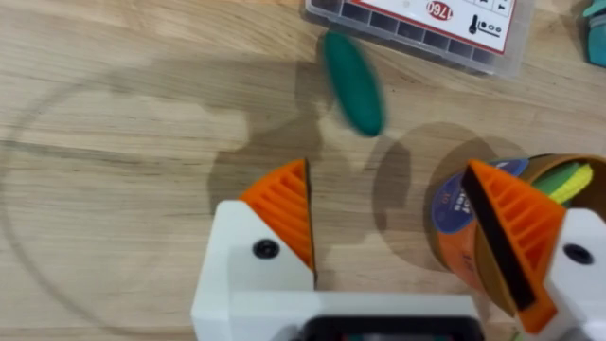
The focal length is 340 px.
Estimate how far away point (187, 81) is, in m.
0.271
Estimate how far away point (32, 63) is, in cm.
24.3
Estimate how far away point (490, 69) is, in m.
0.306
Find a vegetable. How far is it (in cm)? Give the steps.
Pixel: (353, 83)
Edge pixels: (333, 30), (376, 135)
Size in pixels = √((376 − 333)² + (135 − 30)²) = 113 px
True size ≈ 9.2 cm
Depth = focal length × true size ÷ size in pixels = 340 × 9.2 ÷ 113 = 27.7 cm
